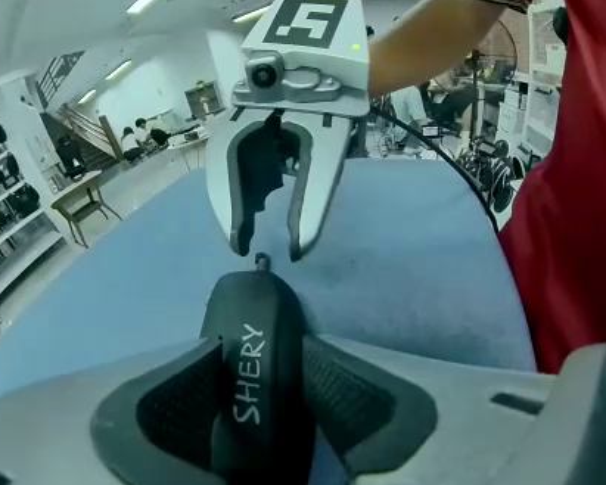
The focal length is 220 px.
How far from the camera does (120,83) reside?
333.2cm

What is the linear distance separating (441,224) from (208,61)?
5.273 m

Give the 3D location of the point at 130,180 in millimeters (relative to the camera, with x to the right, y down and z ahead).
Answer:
(-3139, -1139, 3240)

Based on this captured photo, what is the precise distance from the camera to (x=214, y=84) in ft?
12.413

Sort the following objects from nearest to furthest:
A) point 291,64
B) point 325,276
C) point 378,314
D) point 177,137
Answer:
point 291,64
point 378,314
point 325,276
point 177,137

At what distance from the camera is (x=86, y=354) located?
15.4 centimetres

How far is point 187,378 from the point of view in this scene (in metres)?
0.063

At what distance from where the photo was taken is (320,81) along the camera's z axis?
0.446ft

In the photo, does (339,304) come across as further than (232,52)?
No

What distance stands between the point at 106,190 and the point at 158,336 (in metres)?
4.472

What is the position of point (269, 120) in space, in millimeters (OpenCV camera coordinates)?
(-23, -90, 148)

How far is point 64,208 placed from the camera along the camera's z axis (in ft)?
5.284

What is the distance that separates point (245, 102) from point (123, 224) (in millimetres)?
405

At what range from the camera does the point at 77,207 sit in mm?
1911

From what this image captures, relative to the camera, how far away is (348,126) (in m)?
0.142

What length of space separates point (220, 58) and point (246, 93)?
526.5 cm

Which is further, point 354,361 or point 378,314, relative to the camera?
point 378,314

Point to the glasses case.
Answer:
(258,373)
